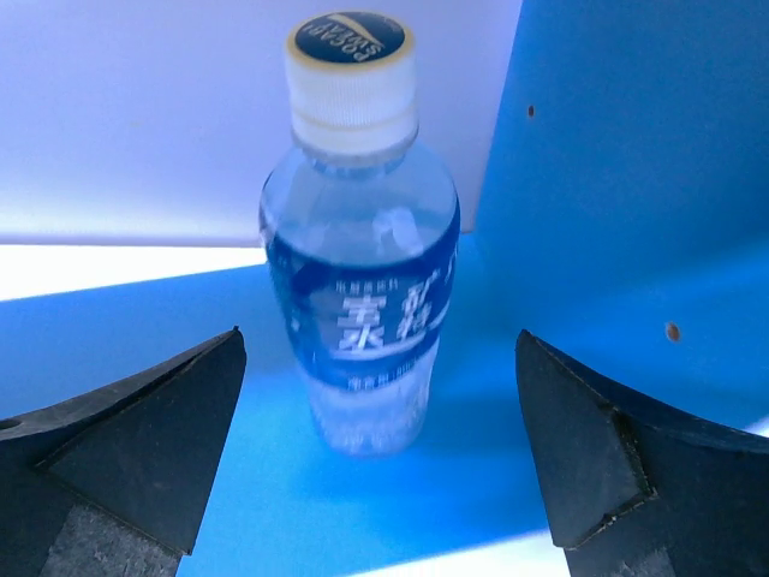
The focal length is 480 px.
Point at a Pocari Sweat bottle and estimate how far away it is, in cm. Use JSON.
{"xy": [358, 216], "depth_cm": 12.0}
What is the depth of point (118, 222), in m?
0.336
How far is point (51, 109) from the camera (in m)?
0.267
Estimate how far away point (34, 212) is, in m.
0.327
